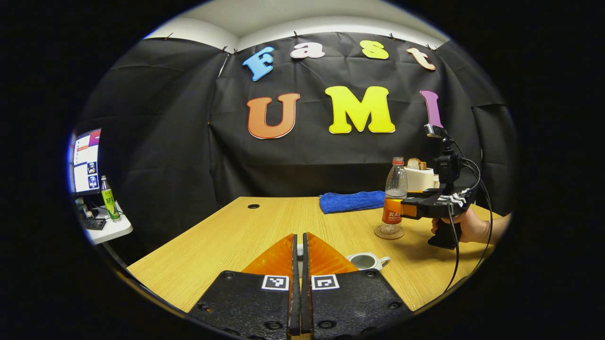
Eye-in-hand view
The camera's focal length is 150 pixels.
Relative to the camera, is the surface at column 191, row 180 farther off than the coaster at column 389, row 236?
yes

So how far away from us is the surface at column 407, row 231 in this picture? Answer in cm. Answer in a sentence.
The estimated depth of the surface at column 407, row 231 from the camera is 30.6 cm.

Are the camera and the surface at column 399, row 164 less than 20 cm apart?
no

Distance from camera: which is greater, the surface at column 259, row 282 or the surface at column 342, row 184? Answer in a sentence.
Of the surface at column 259, row 282 and the surface at column 342, row 184, the one with the larger depth is the surface at column 342, row 184.

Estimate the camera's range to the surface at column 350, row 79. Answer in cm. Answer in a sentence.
The z-distance from the camera to the surface at column 350, row 79 is 61.6 cm.

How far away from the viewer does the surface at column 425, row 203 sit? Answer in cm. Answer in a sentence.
Looking through the camera, the surface at column 425, row 203 is about 20.1 cm away.

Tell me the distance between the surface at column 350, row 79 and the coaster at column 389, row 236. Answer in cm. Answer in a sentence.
From the surface at column 350, row 79 to the coaster at column 389, row 236 it is 80.6 cm.

